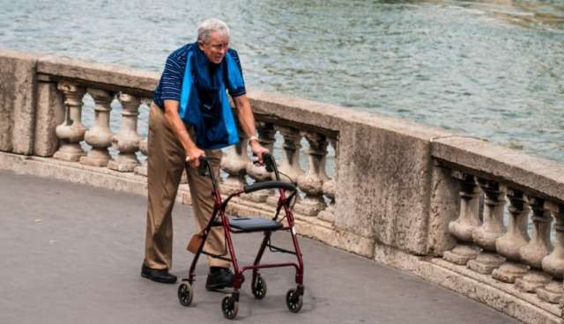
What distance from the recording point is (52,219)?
18.4m

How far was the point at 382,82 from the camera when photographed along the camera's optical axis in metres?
74.7

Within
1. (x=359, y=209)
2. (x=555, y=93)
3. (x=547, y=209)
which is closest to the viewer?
(x=547, y=209)

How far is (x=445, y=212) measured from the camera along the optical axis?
1619cm

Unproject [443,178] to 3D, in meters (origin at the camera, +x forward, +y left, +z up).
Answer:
(16.05, -0.94, -0.09)

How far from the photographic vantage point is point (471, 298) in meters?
15.5

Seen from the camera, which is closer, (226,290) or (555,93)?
(226,290)

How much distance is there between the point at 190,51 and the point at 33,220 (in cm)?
399

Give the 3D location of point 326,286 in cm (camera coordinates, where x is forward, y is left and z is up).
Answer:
(1582, -25, -71)

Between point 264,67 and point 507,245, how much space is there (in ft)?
201

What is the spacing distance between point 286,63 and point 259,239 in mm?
61669

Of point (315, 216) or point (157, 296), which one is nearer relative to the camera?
point (157, 296)

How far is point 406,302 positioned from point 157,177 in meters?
1.55

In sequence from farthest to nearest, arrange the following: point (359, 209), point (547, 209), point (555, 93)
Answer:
point (555, 93), point (359, 209), point (547, 209)

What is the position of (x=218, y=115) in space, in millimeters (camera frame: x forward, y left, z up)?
(14802, 341, 247)

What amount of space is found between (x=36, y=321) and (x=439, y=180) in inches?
129

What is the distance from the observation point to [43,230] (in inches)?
698

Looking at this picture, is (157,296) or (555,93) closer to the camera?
(157,296)

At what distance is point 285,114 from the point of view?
707 inches

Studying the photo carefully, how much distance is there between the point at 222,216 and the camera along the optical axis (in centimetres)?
1396

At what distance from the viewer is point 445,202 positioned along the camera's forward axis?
16143mm

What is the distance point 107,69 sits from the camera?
2001 cm

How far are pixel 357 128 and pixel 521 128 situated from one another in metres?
45.6
